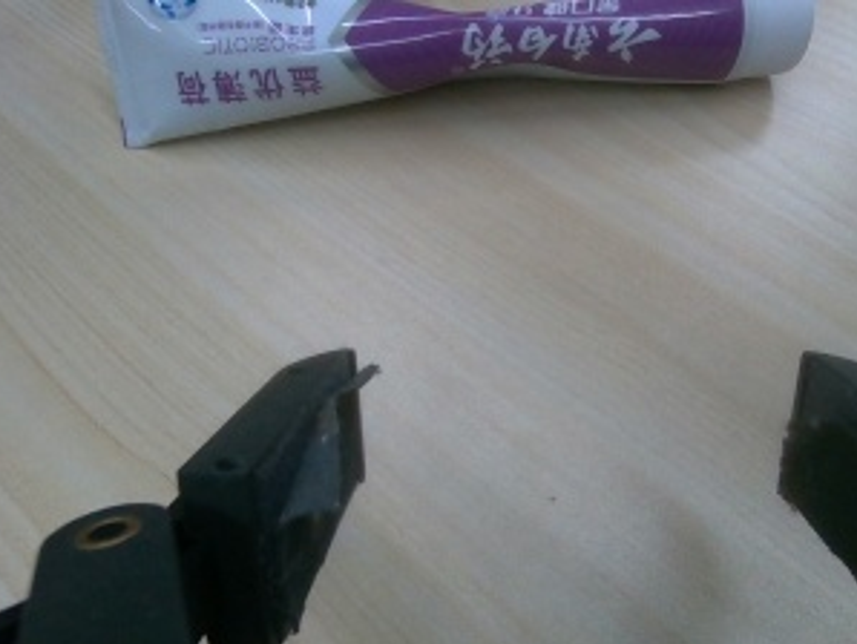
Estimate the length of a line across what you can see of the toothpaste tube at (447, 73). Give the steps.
Actual size ≈ 19.0 cm
Edge pixels: (113, 73), (775, 73)
Apparent size = 775 - 113 = 662 px
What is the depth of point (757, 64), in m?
0.186
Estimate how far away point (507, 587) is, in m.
0.122
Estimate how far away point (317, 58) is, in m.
0.163
